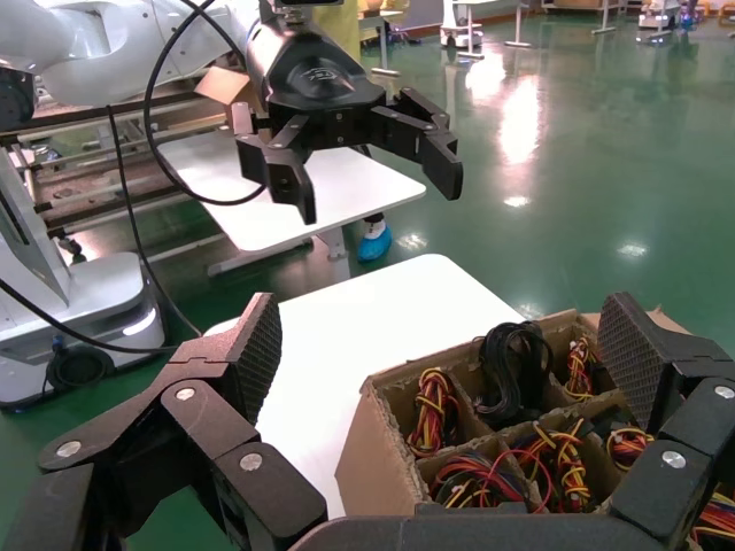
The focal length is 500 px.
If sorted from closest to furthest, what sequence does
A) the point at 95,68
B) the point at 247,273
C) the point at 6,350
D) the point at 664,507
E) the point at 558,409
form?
the point at 664,507
the point at 558,409
the point at 95,68
the point at 6,350
the point at 247,273

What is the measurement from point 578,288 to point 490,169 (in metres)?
1.341

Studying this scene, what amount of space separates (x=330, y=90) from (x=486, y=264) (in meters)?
2.004

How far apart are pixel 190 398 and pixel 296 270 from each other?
2.285 meters

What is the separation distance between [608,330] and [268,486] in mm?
108

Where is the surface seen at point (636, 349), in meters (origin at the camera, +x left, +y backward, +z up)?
(-0.068, -0.121, -0.019)

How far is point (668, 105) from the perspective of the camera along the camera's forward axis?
12.833ft

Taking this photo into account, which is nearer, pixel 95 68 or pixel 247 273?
pixel 95 68

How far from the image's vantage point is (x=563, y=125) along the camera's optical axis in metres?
3.718

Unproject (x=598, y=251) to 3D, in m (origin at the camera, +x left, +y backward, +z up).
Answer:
(-1.076, -2.249, 0.110)

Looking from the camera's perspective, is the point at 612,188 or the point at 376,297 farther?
the point at 612,188

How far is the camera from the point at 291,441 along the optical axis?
0.754m

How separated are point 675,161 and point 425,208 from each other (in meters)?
1.672

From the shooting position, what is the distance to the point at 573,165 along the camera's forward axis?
3.084 m

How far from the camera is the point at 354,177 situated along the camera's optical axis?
5.335 ft

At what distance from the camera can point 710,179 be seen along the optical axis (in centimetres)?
274.6

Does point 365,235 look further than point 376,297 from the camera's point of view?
Yes

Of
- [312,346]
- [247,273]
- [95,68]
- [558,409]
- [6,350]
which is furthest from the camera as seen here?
[247,273]

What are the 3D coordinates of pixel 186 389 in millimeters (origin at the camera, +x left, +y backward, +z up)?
(36, -103, -23)

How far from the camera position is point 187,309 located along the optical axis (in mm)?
2166

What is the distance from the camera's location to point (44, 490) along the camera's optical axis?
0.081 m

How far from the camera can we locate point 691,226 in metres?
2.343

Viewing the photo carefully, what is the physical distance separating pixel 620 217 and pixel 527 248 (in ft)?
1.920
